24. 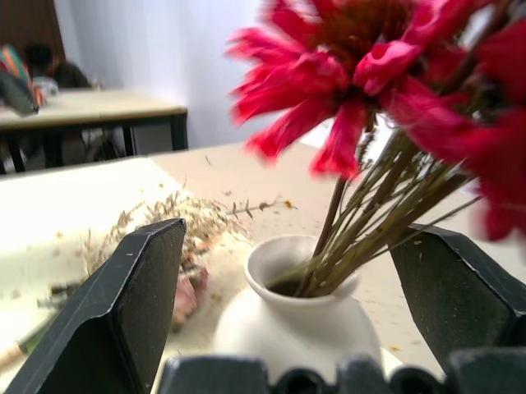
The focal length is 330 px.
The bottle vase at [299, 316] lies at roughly 13cm from the camera.
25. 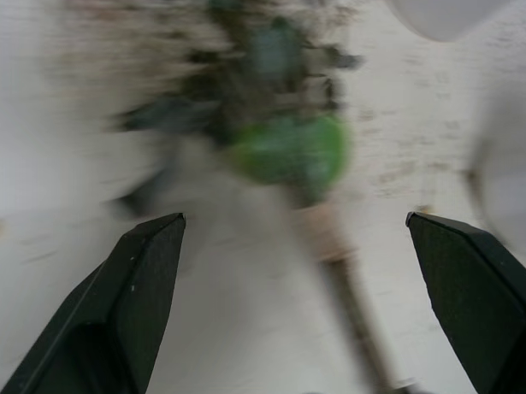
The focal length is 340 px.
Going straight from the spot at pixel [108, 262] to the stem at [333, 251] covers 10cm.
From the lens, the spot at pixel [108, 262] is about 7cm away.
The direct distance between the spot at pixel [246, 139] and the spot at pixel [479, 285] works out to 8cm.
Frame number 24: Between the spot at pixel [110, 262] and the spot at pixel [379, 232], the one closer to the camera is the spot at pixel [110, 262].
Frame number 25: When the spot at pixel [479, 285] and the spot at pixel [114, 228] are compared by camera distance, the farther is the spot at pixel [114, 228].
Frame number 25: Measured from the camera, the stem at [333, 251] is 15cm away.
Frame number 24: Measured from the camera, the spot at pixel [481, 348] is 7cm away.
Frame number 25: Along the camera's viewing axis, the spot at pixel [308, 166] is 12cm out.
